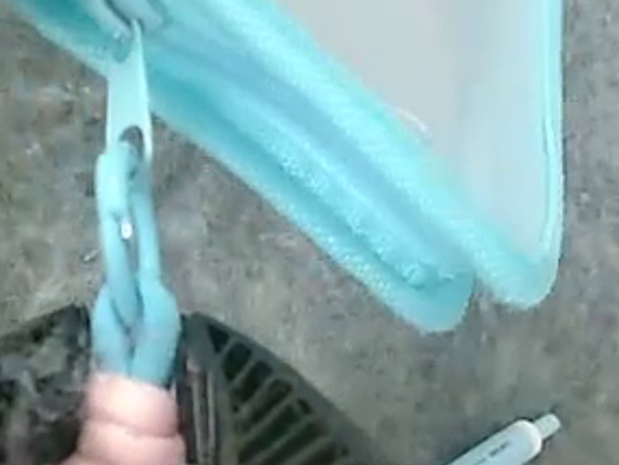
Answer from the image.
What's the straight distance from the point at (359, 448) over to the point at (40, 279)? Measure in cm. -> 18 cm.
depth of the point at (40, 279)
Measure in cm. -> 27 cm.
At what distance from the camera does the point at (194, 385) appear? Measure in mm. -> 120 mm.
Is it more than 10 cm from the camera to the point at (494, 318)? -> Yes.
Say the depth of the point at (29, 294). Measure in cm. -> 27 cm.
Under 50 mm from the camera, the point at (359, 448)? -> No.
